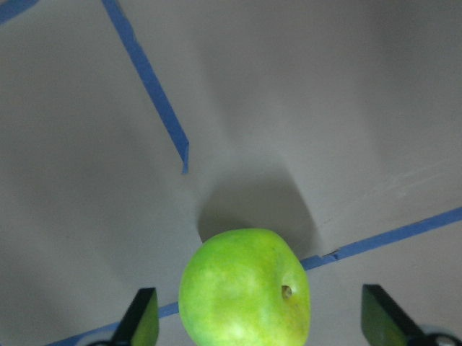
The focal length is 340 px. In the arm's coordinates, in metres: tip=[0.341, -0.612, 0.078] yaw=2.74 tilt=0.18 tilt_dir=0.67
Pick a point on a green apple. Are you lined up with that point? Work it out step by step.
Green apple: at (244, 288)
Where the gripper would land: (258, 251)
Offset right in the picture ~ -0.007 m
Offset up in the picture ~ -0.016 m
Picture right, in the arm's axes = (cos(yaw), sin(yaw)) = (cos(2.74), sin(2.74)) = (-0.920, 0.391)
Picture up, in the arm's axes = (-sin(yaw), cos(yaw)) = (-0.391, -0.920)
Move = offset right * picture right + offset up * picture up = -0.007 * (-0.920, 0.391) + (-0.016) * (-0.391, -0.920) = (0.013, 0.012) m
Goal = tip + move = (0.341, -0.612) + (0.013, 0.012) = (0.354, -0.600) m
Distance to move = sqrt(0.013**2 + 0.012**2) = 0.018 m
Lined up (within 0.02 m)? 0.018 < 0.02, so yes
